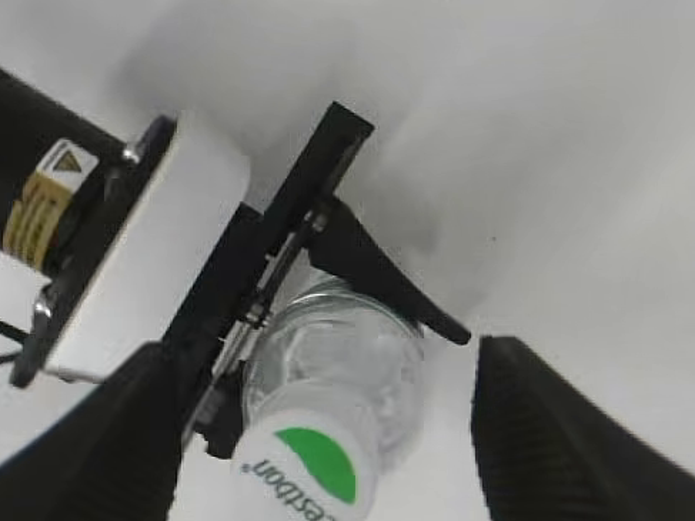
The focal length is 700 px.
In camera coordinates, the surface at (224, 23) has a depth of 314 mm.
The picture puts the surface at (398, 77) at a depth of 304 mm.
The picture puts the surface at (584, 77) at a depth of 293 mm.
Comparing the surface at (87, 291) with the surface at (531, 64), the nearer to the camera is the surface at (87, 291).
The surface at (186, 46) appears at a camera distance of 317 mm.
